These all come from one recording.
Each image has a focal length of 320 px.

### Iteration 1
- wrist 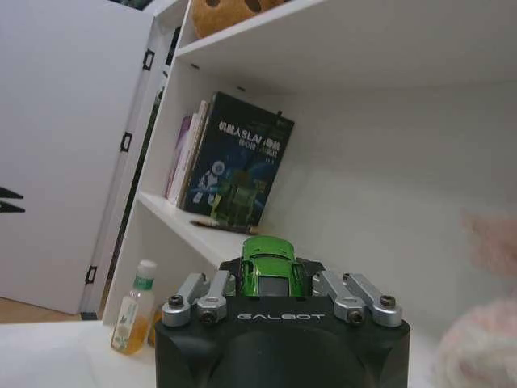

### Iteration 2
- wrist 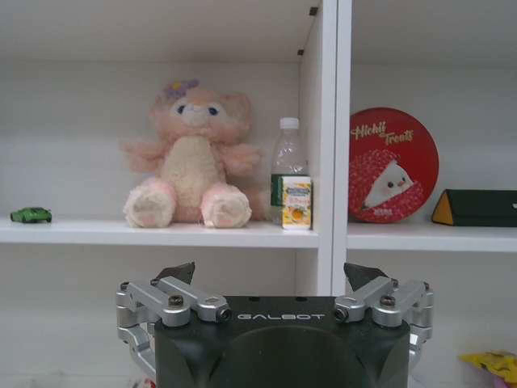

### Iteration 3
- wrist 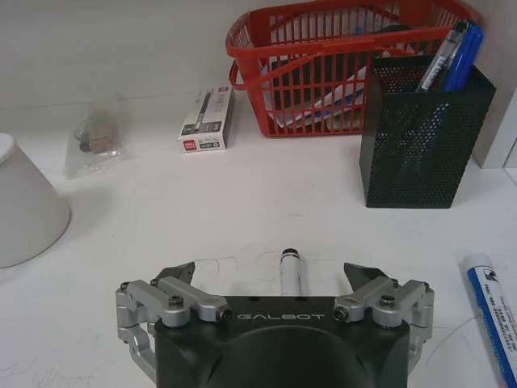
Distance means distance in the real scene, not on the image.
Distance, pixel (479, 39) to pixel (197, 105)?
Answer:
1.1 ft.
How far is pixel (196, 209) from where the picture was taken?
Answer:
1.1 ft.
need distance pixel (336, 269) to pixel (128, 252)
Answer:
0.6 ft.
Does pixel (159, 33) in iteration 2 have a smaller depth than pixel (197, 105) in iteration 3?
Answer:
No.
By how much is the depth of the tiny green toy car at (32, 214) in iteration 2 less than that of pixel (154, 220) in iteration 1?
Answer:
1.0 ft.
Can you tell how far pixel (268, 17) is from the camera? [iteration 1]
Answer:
1.4 ft.
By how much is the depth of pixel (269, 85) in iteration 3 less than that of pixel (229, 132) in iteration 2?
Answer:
0.8 ft.
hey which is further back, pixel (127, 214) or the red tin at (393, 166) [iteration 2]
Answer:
The red tin at (393, 166).
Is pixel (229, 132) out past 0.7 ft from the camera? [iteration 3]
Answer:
Yes.
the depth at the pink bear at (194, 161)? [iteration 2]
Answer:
1.8 ft.
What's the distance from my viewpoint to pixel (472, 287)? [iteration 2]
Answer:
2.2 ft.
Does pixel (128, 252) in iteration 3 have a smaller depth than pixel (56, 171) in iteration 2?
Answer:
Yes.
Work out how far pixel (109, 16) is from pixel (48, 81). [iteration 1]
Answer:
1.8 ft.
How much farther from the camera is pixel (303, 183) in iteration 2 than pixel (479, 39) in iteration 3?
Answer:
0.8 ft.
